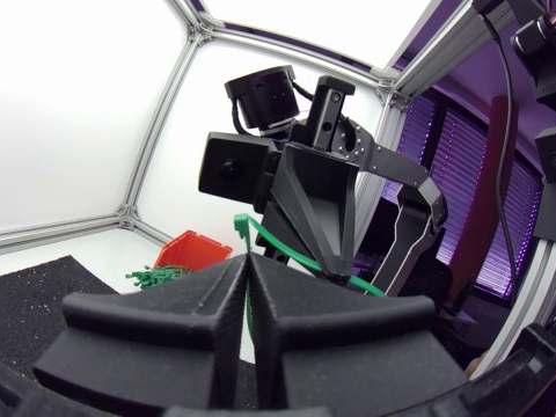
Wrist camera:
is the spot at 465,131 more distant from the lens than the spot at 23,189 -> yep
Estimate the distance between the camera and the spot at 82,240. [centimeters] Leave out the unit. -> 59.0
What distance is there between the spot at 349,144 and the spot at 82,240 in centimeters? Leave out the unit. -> 72.1
